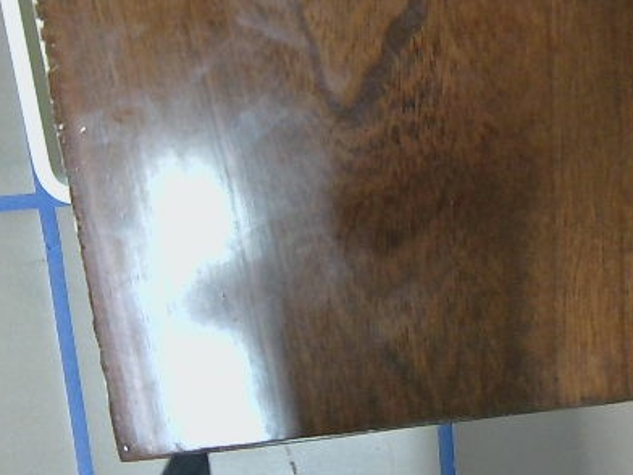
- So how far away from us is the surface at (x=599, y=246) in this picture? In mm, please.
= 258
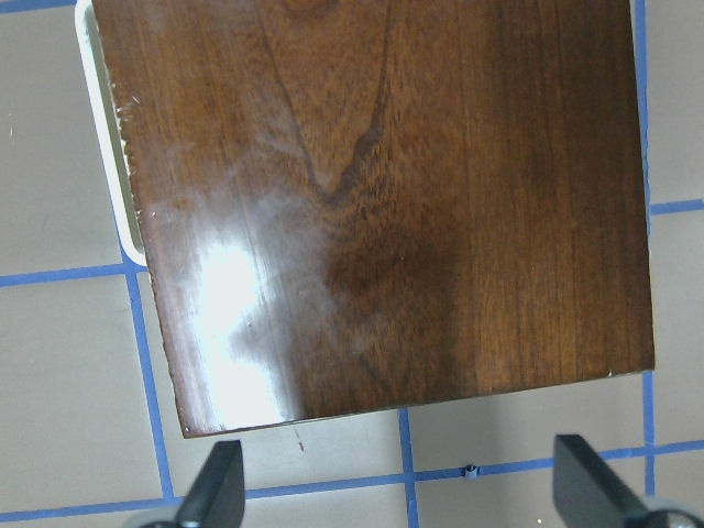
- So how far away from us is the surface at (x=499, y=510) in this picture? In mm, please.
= 519
